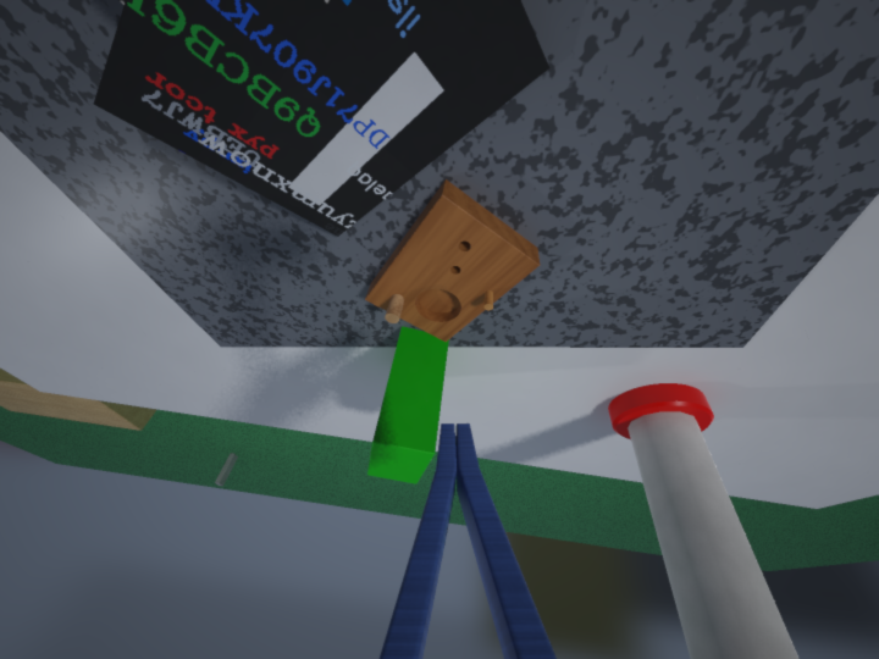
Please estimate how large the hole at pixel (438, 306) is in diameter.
1.4in

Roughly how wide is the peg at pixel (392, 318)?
0.4in

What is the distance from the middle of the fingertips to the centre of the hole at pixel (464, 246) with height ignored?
0.5in

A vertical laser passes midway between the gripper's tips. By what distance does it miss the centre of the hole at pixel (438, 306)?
1.8in

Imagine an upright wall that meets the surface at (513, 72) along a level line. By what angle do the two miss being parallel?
68°

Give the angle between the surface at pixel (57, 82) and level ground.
0°

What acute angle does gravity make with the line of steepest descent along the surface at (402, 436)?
0°

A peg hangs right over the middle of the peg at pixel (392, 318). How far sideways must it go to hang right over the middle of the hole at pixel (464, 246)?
2.7in

